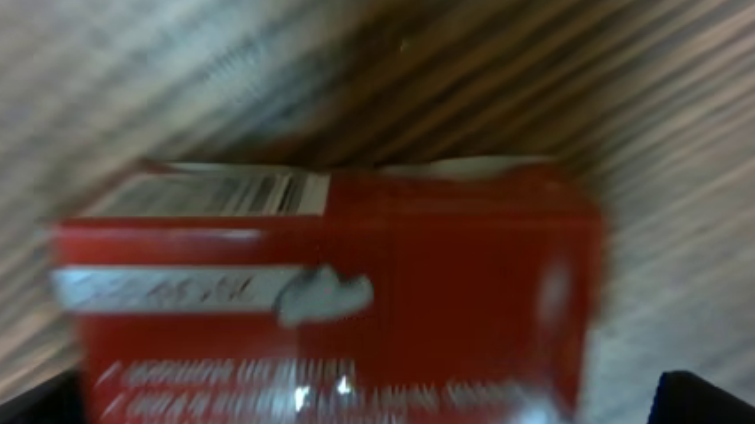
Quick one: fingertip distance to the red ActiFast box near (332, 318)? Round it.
0.03 meters
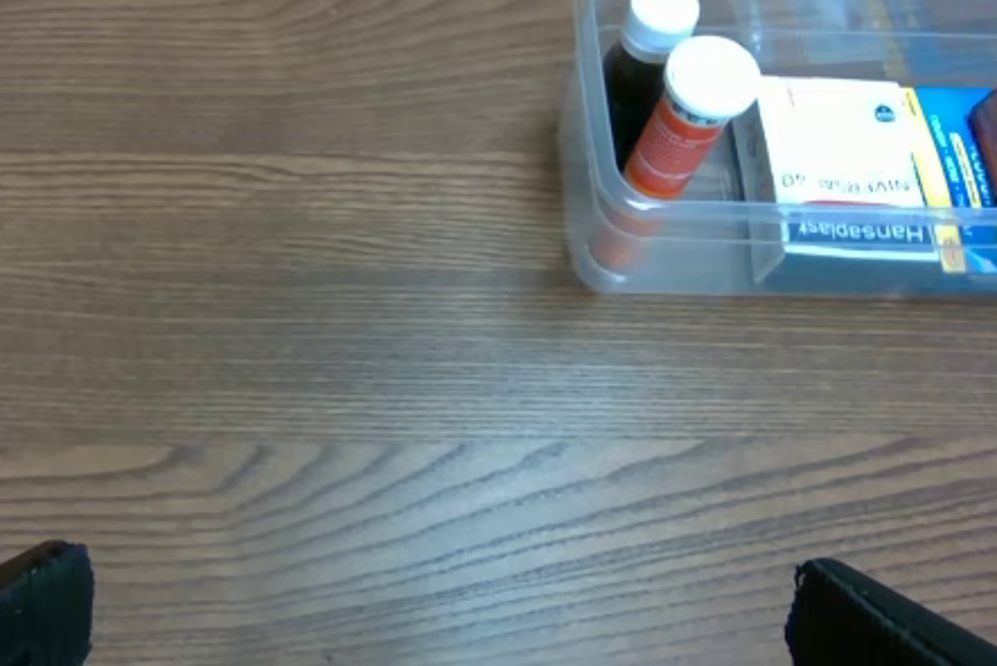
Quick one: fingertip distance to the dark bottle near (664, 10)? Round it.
0.28 meters
